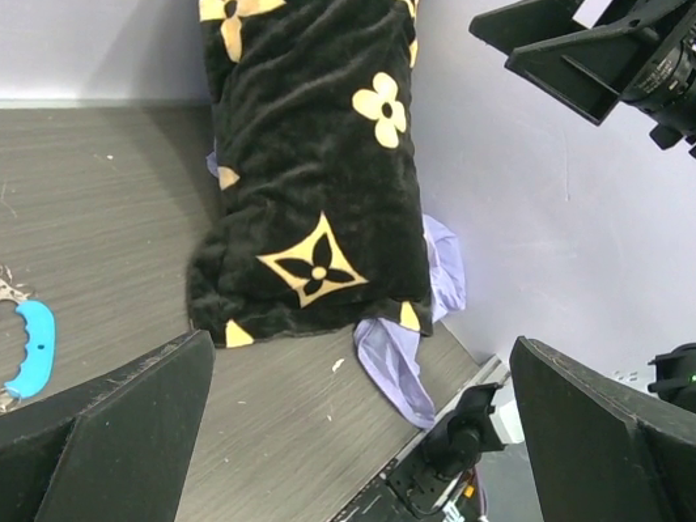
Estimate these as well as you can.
**What's the z-distance of the spot at pixel (533, 212) from the camera?**
0.876 meters.

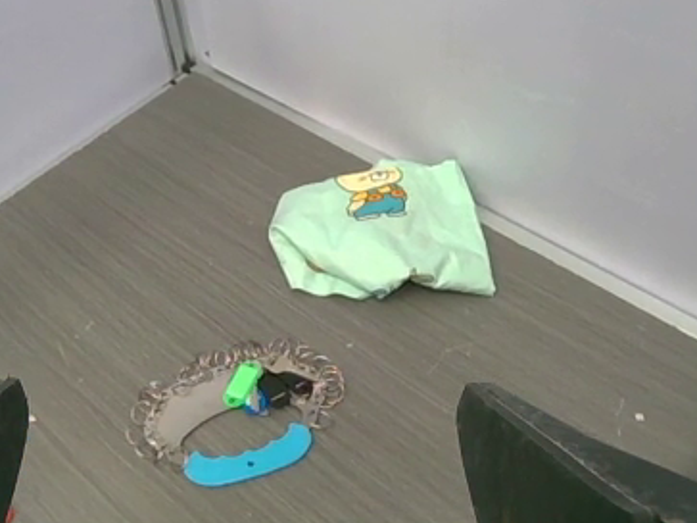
**What's the z-distance of the spot at pixel (33, 254) from the camera?**
0.834 meters.

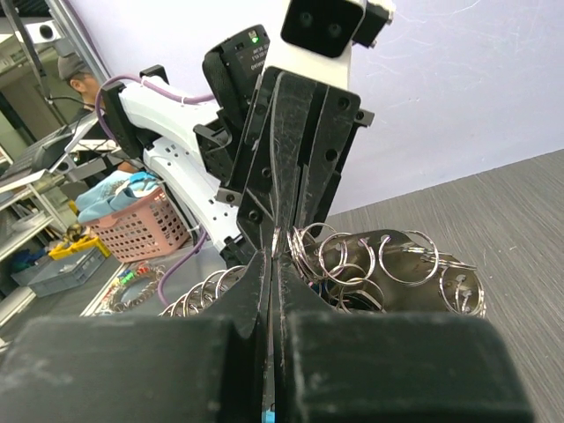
**What's the z-distance of the spot at pixel (484, 333) from the camera?**
0.034 meters.

